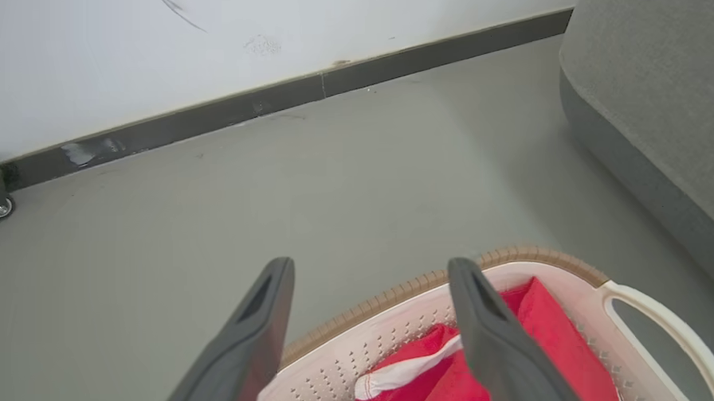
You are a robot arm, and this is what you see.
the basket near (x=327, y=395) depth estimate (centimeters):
32.5
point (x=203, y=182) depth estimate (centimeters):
56.8
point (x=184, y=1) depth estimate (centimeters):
50.1
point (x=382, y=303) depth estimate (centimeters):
26.6
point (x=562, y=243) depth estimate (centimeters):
47.2
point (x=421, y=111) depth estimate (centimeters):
63.8
